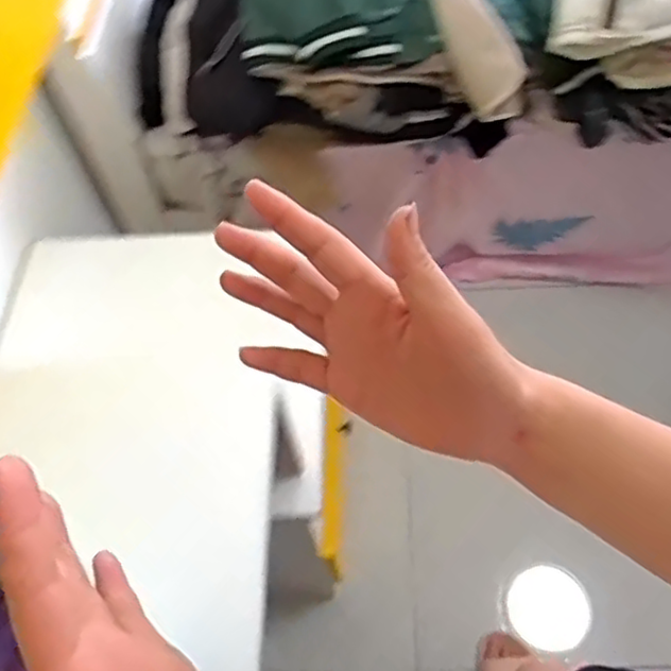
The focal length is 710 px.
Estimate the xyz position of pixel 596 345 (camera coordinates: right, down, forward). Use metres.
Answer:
(0.633, 0.020, 1.726)

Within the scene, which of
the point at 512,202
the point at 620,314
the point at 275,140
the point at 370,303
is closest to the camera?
the point at 370,303

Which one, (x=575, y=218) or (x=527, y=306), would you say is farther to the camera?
(x=527, y=306)

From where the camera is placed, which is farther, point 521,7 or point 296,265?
point 521,7

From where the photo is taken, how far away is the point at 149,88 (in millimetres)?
1303

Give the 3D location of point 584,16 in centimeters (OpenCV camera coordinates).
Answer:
(38.9, -49.7, 105.3)

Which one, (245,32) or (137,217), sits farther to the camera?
(137,217)

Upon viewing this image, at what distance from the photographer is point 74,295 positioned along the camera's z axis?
110.5 centimetres

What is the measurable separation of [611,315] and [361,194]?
0.69 meters

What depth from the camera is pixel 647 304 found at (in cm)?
165.8

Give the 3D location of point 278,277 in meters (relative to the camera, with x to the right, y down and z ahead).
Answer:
(-0.028, -0.029, 0.351)

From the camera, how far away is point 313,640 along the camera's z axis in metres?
1.33

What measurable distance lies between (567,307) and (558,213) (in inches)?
10.88

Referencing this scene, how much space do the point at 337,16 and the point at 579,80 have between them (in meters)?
0.42

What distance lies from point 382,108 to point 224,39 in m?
0.29

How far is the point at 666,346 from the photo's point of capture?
1670mm

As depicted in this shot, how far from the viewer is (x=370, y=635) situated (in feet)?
4.38

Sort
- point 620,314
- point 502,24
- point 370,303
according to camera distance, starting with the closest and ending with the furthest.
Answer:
point 370,303
point 502,24
point 620,314

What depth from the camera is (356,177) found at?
140.5 centimetres

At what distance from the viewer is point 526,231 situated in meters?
1.56

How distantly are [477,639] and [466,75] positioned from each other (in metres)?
0.97

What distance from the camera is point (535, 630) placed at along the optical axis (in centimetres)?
125.1

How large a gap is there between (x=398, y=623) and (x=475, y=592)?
0.491 feet
